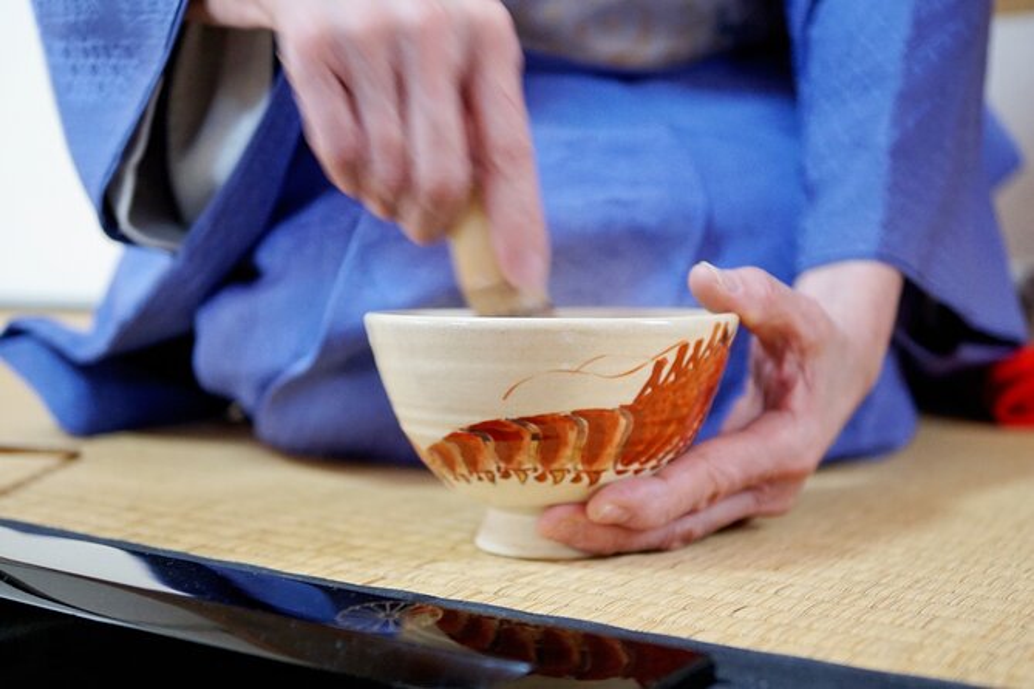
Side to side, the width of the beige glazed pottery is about 4.1 inches.
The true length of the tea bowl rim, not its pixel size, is 4.9 inches.
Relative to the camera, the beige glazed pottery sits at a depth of 23.4 inches.
